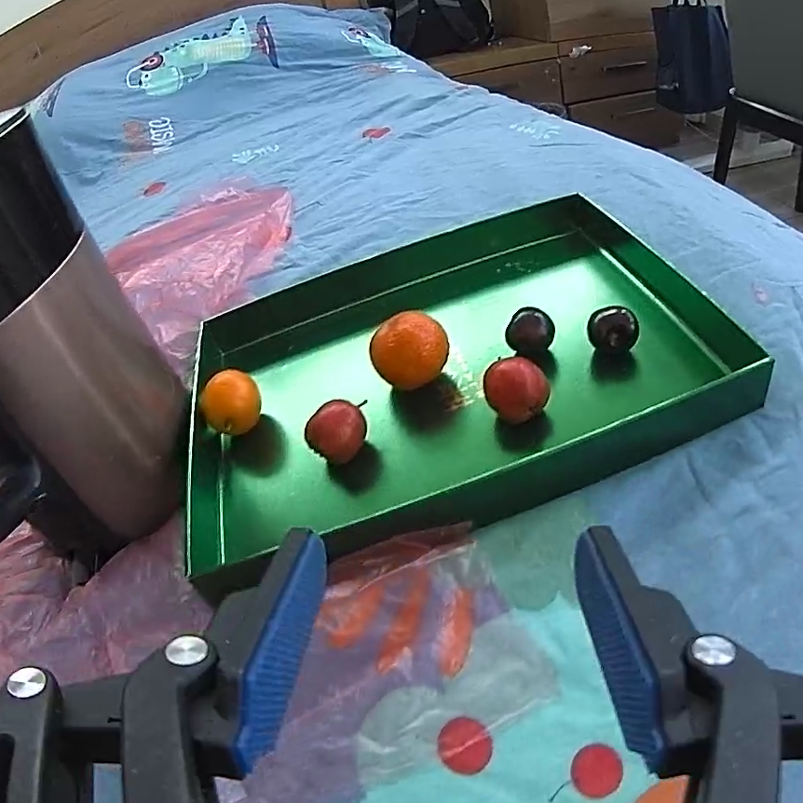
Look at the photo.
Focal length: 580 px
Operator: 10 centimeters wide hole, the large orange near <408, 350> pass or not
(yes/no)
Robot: yes
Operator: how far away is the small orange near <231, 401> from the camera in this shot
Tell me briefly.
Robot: The small orange near <231, 401> sits about 31.9 centimeters away.
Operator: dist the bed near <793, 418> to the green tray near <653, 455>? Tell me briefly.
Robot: It comes to 7.8 centimeters.
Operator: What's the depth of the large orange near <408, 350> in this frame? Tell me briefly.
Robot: Roughly 31.1 centimeters.
